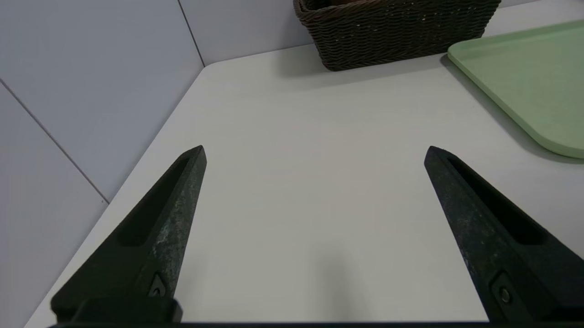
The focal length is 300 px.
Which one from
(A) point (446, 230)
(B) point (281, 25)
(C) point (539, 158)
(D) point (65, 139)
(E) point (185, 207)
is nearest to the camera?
(E) point (185, 207)

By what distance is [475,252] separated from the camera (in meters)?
0.087

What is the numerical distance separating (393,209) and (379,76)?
246 mm

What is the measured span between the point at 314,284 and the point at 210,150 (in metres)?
0.221

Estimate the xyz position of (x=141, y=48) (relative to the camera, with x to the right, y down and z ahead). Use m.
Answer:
(-0.214, -0.164, 0.424)

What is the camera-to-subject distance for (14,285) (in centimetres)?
22.4

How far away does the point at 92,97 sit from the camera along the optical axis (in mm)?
326

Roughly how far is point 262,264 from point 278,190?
0.079m

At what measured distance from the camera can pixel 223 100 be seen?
46.8 centimetres

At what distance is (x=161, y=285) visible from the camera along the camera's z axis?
0.248ft

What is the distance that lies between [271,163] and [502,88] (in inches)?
10.82

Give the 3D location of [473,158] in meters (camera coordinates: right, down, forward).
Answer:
(0.167, -0.003, 0.264)

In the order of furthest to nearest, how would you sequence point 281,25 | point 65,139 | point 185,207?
point 281,25
point 65,139
point 185,207

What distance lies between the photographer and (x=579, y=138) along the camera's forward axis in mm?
254

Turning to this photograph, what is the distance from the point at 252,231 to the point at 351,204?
0.088m

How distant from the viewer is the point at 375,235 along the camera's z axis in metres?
0.227

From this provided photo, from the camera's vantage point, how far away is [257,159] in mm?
332

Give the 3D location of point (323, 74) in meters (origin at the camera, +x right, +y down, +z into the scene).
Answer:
(0.055, -0.138, 0.466)

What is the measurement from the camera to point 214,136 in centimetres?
38.8

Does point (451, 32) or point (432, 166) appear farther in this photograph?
point (451, 32)

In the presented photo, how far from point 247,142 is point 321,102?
11.6 centimetres

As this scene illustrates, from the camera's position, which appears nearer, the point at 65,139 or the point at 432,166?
the point at 432,166

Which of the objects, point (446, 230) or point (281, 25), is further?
point (281, 25)
